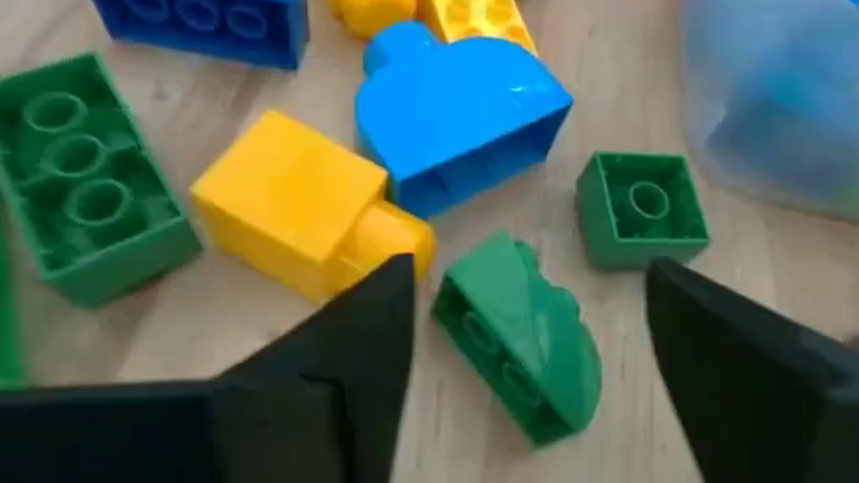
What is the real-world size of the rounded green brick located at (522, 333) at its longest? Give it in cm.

About 4.8 centimeters.

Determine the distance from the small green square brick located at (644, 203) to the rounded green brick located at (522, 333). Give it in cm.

About 6.6 centimeters.

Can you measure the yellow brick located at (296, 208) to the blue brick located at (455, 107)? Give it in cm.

About 5.2 centimeters.

